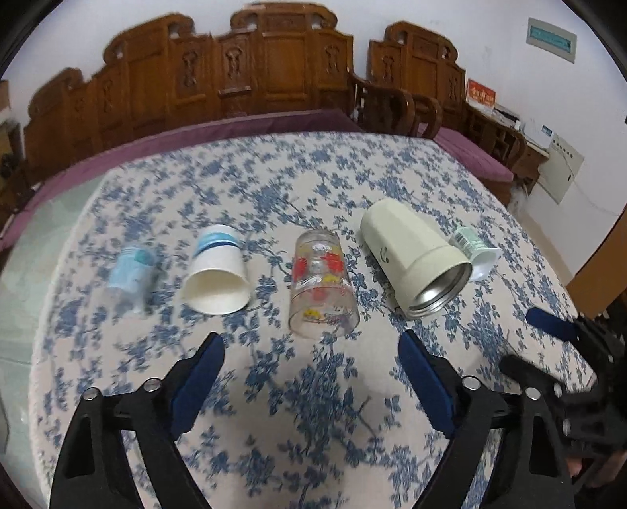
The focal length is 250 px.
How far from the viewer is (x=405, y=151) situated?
0.582m

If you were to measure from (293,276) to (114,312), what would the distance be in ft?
0.790

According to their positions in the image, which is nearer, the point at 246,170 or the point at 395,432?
the point at 395,432

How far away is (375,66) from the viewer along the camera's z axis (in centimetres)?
101.6

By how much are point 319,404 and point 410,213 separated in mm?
229

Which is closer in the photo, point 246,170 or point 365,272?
point 365,272

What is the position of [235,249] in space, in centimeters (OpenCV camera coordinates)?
(-8.3, -0.6, 25.3)

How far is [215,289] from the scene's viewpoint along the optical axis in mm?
233

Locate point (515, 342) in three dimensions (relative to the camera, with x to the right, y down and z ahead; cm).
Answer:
(28.3, 11.8, 23.8)

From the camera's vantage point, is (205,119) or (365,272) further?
(205,119)

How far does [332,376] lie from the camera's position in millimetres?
215

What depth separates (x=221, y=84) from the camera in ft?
3.004

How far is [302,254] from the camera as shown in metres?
0.250

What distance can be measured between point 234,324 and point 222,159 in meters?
0.386

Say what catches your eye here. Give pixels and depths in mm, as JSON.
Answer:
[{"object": "light blue label", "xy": [131, 272], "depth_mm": 218}, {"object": "green label", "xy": [467, 240], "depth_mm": 293}, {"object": "cream steel-lined tumbler", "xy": [412, 256], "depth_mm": 228}]

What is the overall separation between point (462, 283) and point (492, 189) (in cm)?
107.2

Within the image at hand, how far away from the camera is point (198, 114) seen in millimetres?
967

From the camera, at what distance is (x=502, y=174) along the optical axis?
89.8cm
